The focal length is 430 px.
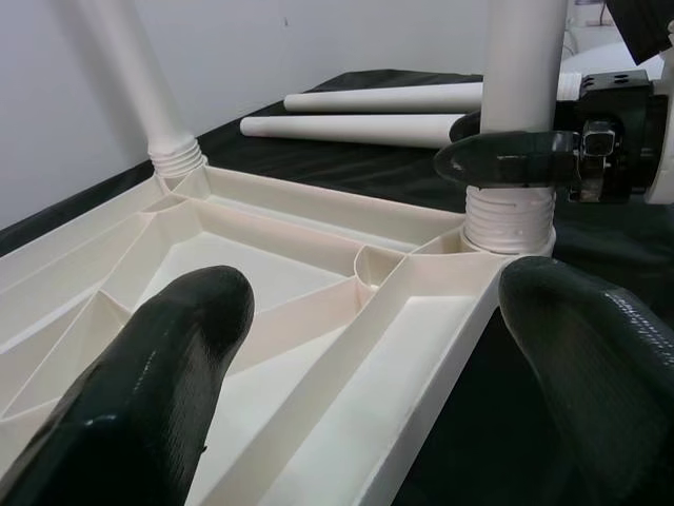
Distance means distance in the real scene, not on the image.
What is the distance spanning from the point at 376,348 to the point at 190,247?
22.2cm

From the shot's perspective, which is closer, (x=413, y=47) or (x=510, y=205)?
(x=510, y=205)

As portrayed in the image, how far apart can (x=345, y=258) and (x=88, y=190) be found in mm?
397

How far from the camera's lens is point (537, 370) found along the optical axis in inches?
3.59

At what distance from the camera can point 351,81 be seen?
0.786 metres

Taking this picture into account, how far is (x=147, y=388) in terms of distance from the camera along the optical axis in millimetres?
59

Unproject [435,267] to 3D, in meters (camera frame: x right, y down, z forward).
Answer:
(0.053, 0.009, 0.242)

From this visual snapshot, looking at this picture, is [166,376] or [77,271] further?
[77,271]

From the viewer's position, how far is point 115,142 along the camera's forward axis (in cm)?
53.2

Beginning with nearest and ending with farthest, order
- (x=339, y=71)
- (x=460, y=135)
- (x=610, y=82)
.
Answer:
1. (x=610, y=82)
2. (x=460, y=135)
3. (x=339, y=71)

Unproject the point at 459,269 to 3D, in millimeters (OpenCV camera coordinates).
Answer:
(66, 10, 238)

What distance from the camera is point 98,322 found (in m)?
0.265

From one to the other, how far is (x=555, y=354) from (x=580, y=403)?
11 mm

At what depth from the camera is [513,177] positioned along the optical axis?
21.4 cm

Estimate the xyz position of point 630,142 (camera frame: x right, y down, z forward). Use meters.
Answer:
(0.133, -0.050, 0.195)

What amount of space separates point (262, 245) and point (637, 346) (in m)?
0.301

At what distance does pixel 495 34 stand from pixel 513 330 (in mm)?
167

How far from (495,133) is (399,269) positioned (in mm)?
87

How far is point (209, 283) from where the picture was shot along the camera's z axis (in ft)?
0.289

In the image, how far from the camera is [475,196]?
24.2 cm

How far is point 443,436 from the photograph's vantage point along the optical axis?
20.0 cm

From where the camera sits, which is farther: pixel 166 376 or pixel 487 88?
pixel 487 88

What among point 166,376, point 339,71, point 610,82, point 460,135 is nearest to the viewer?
point 166,376
